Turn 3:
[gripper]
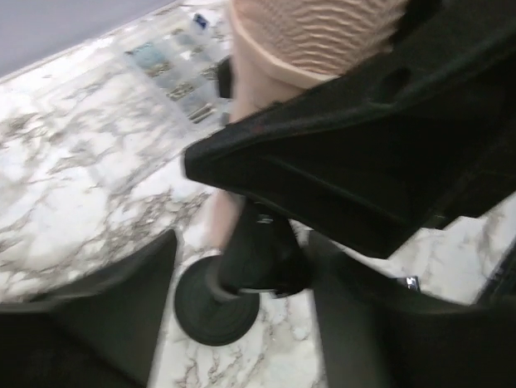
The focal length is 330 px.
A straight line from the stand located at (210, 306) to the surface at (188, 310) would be 2.7 cm long.
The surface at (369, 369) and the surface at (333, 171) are 5.3 cm apart.
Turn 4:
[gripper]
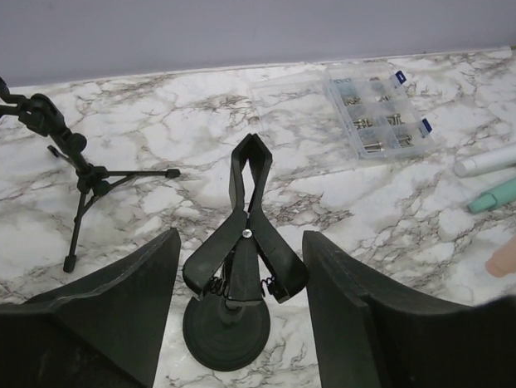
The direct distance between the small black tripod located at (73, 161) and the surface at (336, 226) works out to 36.4 cm.
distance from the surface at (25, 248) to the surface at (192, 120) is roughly 30.6 cm
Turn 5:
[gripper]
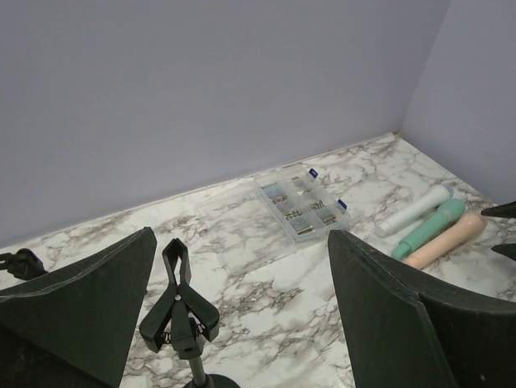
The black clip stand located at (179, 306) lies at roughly 21.8 cm from the camera.
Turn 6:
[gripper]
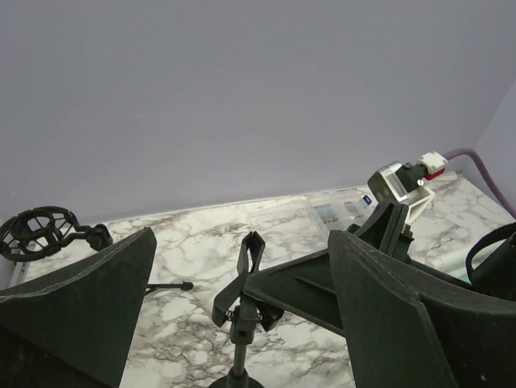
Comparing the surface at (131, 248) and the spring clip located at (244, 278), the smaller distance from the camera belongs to the surface at (131, 248).
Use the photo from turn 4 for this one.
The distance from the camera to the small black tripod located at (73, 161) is 37.6 cm.
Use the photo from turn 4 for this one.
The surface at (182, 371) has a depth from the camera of 37.9 cm.
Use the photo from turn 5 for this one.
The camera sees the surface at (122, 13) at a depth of 48.3 cm.
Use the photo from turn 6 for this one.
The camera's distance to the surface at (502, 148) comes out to 85.3 cm.
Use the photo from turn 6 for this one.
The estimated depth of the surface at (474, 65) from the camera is 74.1 cm.
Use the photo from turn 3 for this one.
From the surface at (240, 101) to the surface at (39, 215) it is 41.5 cm.
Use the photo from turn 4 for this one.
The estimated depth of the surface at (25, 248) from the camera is 42.1 cm.
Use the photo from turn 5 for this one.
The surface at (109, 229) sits 66.4 cm from the camera.
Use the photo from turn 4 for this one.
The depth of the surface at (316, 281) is 12.0 cm.
